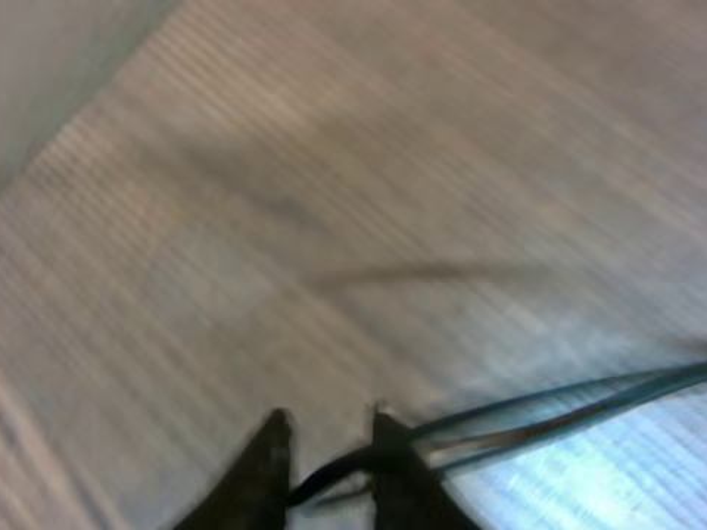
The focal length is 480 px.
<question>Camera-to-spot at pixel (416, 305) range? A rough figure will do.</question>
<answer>about 0.17 meters</answer>
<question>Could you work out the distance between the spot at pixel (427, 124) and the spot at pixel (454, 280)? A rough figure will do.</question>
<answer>about 0.06 meters</answer>
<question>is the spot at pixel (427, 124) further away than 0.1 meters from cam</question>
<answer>yes</answer>
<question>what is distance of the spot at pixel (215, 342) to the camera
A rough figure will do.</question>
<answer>about 0.17 meters</answer>
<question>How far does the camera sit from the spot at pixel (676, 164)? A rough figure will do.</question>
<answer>about 0.17 meters</answer>
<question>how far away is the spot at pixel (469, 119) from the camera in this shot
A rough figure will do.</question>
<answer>about 0.18 meters</answer>
